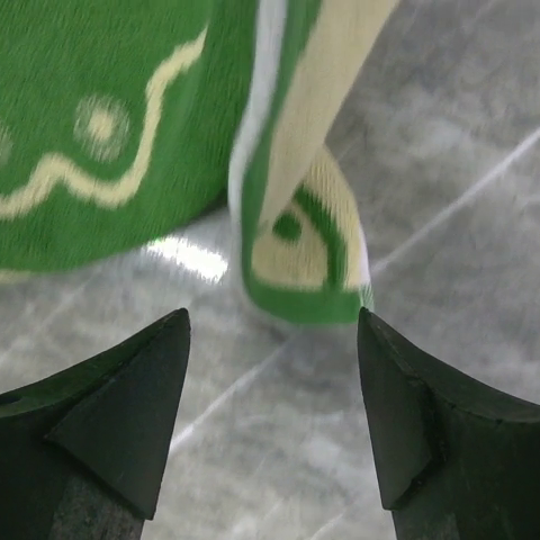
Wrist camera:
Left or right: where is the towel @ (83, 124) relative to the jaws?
Left.
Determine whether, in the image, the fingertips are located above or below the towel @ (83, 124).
Below.
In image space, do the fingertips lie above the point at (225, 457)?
Yes.
